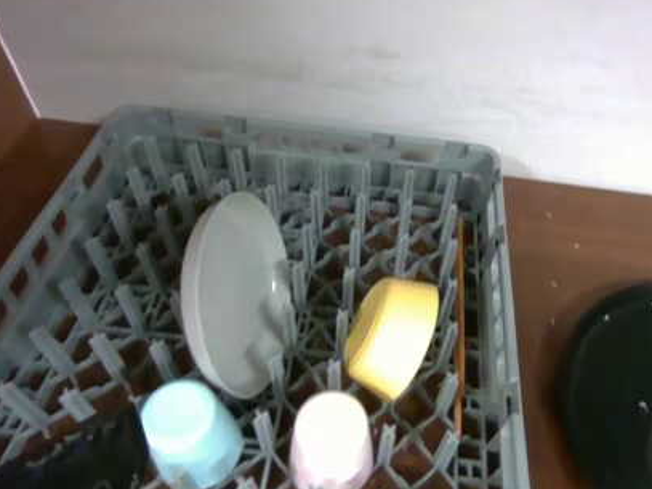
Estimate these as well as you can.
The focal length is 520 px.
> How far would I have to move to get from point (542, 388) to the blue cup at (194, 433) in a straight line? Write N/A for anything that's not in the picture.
Looks like 35.4 cm.
